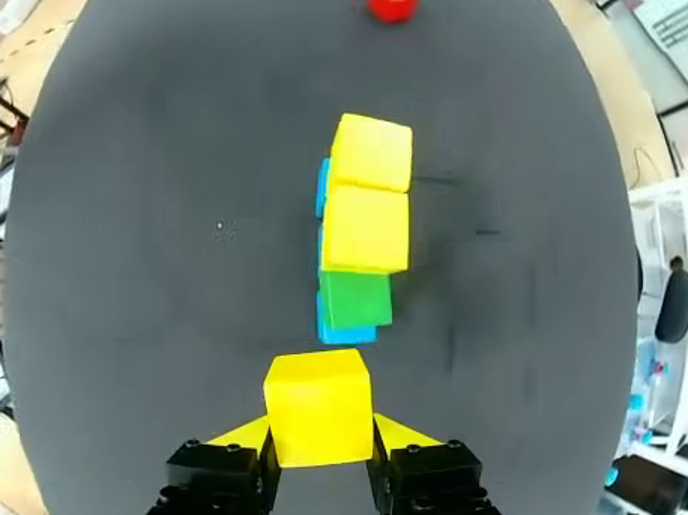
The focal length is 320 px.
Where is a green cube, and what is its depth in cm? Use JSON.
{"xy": [358, 299], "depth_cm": 14.4}
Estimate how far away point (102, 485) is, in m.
0.18
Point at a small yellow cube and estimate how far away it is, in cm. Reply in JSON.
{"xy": [367, 219], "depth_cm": 11.5}
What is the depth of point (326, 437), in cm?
8.7
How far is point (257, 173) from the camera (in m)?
0.20
